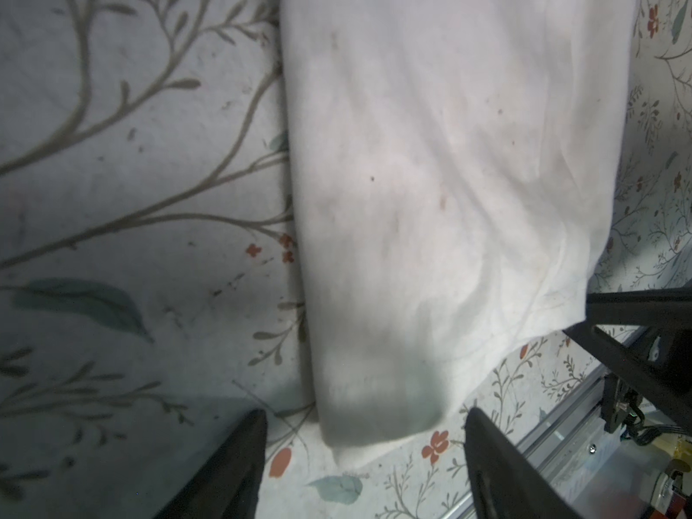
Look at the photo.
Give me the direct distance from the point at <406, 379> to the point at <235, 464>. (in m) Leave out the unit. 0.06
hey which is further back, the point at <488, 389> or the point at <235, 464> point at <488, 389>
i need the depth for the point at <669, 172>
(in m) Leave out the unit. 0.25
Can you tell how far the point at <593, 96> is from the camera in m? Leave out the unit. 0.14
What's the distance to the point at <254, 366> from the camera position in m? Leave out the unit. 0.09
